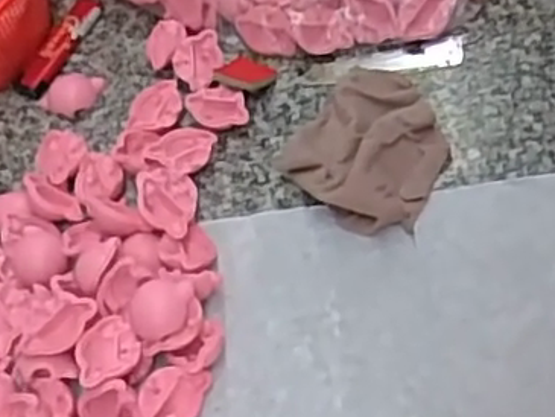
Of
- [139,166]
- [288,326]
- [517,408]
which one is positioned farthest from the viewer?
[139,166]

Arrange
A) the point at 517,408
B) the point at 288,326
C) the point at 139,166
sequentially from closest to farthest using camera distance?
the point at 517,408 < the point at 288,326 < the point at 139,166

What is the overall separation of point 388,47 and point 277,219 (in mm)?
126

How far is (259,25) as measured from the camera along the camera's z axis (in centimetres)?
53.5

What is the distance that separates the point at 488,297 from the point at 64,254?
0.215 m

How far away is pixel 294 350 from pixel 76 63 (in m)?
0.246

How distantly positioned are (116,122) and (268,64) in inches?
3.79

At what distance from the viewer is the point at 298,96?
52.3cm

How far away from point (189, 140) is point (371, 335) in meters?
0.154

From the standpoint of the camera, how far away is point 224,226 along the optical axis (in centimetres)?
48.9

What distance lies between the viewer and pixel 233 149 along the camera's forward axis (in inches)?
20.20

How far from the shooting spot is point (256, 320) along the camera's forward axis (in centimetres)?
45.8

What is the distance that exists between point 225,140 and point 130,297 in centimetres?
11.0

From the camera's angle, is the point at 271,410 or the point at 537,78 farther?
the point at 537,78

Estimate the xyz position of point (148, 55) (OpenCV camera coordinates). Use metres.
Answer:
(-0.078, -0.092, 0.550)

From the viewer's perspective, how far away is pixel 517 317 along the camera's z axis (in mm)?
425

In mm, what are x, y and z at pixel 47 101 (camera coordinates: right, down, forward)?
(-137, -65, 553)

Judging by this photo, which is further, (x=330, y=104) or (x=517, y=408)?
(x=330, y=104)

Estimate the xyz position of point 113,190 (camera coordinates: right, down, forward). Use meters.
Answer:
(-0.089, -0.010, 0.503)

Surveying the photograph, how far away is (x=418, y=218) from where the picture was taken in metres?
0.461

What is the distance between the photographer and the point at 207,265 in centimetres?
46.2

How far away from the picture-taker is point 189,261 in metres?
0.464

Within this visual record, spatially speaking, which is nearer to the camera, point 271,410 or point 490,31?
point 271,410
